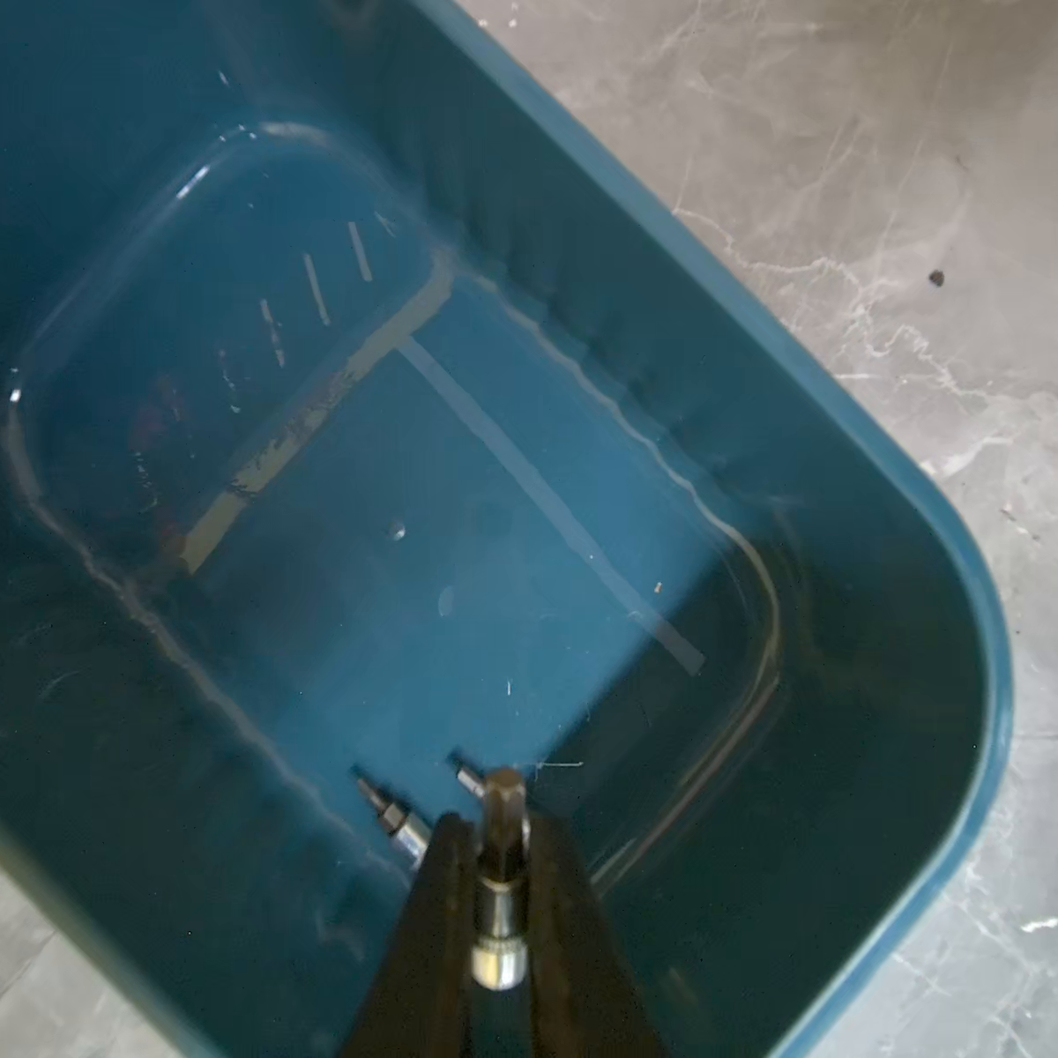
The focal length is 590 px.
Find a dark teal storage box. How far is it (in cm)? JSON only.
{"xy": [249, 438], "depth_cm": 17.3}
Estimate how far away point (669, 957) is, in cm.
13.7
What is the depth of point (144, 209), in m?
0.17
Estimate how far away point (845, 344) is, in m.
0.18
